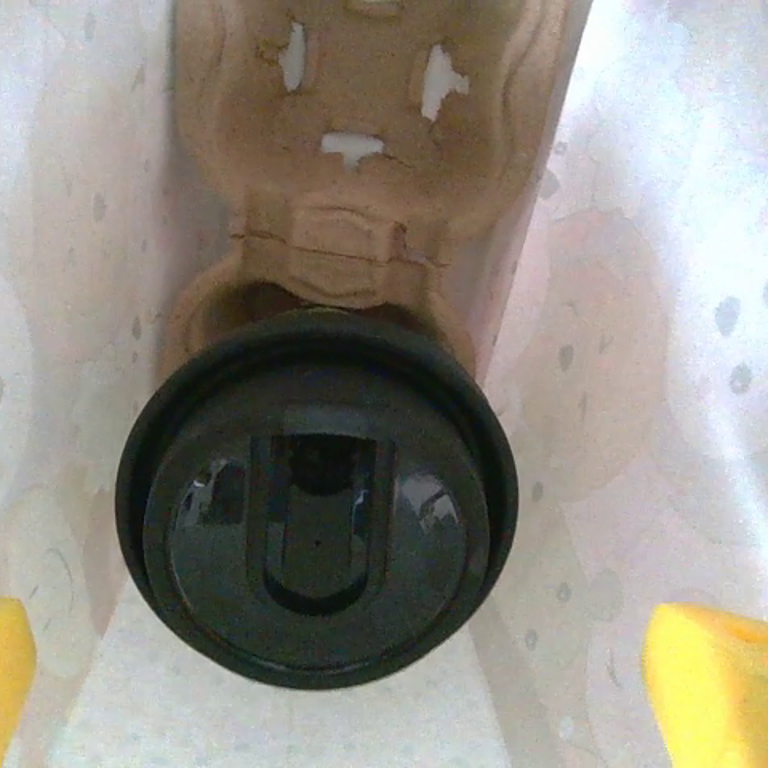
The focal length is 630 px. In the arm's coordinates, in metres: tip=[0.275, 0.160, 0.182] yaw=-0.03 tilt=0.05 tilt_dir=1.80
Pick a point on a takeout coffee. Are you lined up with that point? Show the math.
Takeout coffee: pixel (319, 520)
Where the gripper would land: (340, 513)
Error right in the picture ≈ -0.005 m
Error up in the picture ≈ -0.002 m
Picture right, in the arm's axes = (cos(yaw), sin(yaw)) = (cos(-0.03), sin(-0.03)) = (1.000, -0.030)
Picture up, in the arm's axes = (-sin(yaw), cos(yaw)) = (0.030, 1.000)
Move = error right · picture right + error up · picture up = -0.005 · (1.000, -0.030) + (-0.002) · (0.030, 1.000) = (-0.005, -0.002) m
Target = tip + move = (0.275, 0.160) + (-0.005, -0.002) = (0.270, 0.158) m
Length of the move = √((-0.005)² + (-0.002)²) = 0.005 m
Lined up (within 0.02 m)? 0.005 < 0.02, so yes
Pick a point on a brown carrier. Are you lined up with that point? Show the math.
Brown carrier: pixel (359, 112)
Where the gripper would land: (340, 513)
Error right in the picture ≈ 0.005 m
Error up in the picture ≈ 0.076 m
Picture right, in the arm's axes = (cos(yaw), sin(yaw)) = (cos(-0.03), sin(-0.03)) = (1.000, -0.030)
Picture up, in the arm's axes = (-sin(yaw), cos(yaw)) = (0.030, 1.000)
Move = error right · picture right + error up · picture up = 0.005 · (1.000, -0.030) + 0.076 · (0.030, 1.000) = (0.007, 0.076) m
Target = tip + move = (0.275, 0.160) + (0.007, 0.076) = (0.282, 0.236) m
Length of the move = √(0.007² + 0.076²) = 0.076 m
Lined up (within 0.02 m)? 0.076 ≥ 0.02, so no
